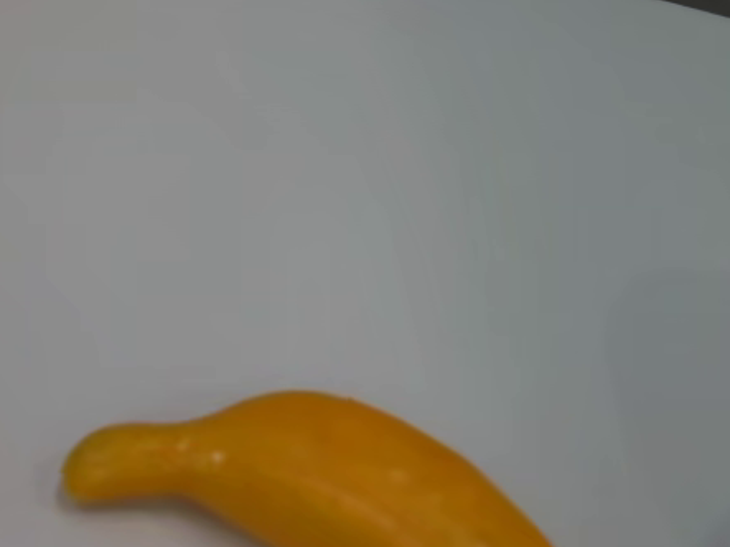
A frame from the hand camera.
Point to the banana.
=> (x=365, y=506)
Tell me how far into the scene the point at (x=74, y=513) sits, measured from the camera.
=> 22.7 cm.
